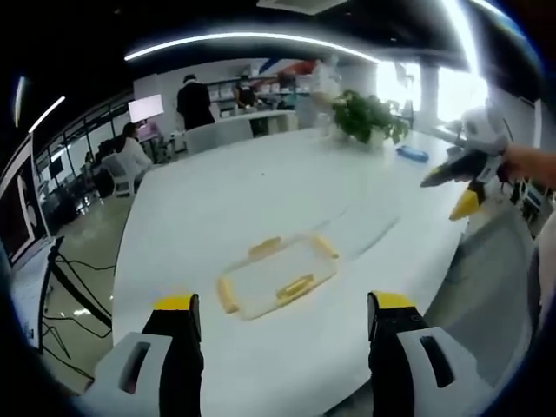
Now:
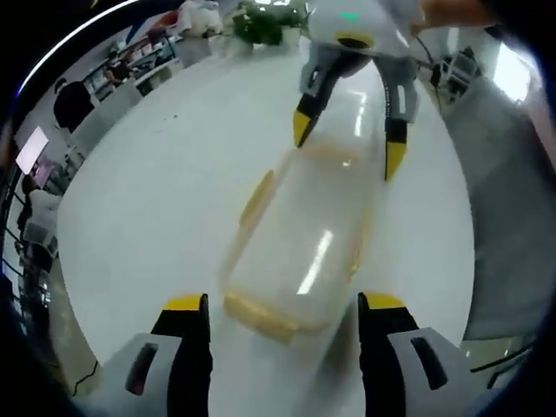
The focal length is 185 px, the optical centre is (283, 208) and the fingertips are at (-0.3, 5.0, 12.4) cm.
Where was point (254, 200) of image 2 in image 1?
[261, 246]
